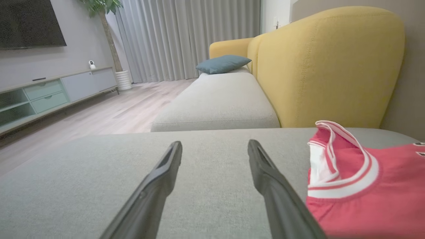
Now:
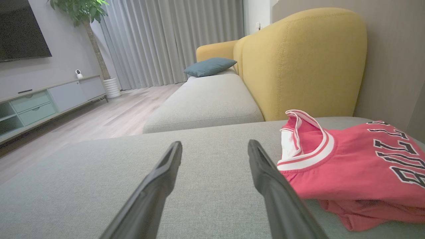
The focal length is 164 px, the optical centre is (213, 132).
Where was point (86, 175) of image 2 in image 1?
[88, 176]
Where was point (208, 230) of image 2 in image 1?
out of view
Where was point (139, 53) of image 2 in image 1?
[152, 47]
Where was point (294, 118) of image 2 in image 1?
[325, 130]
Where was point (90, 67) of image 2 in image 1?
[103, 58]
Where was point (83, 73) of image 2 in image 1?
[96, 64]
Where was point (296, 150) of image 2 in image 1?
[332, 173]
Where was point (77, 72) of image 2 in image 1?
[91, 63]
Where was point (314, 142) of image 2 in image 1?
[353, 164]
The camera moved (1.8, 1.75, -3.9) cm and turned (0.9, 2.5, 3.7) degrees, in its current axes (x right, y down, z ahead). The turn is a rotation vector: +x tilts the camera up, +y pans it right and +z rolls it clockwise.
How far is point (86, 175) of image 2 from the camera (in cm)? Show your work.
In image 1: (88, 176)
Lens distortion: small
Without the rotation = (88, 176) rotated by (-0.9, -2.5, -3.7) degrees = (79, 189)
Shift in y = 189 − 175 = 14 px
Pixels from centre = 189 − 132 = 57 px
Depth = (focal length × move down − pixels from centre × move ahead) / shift = (164 × 1.75 − 57 × (-3.9)) / 14 = (287 − (-222.3)) / 14 = 509.3 / 14 = 36.4 cm
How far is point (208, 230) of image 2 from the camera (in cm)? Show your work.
In image 1: out of view, so can't triangulate
Estimated depth ≈ 22.2 cm
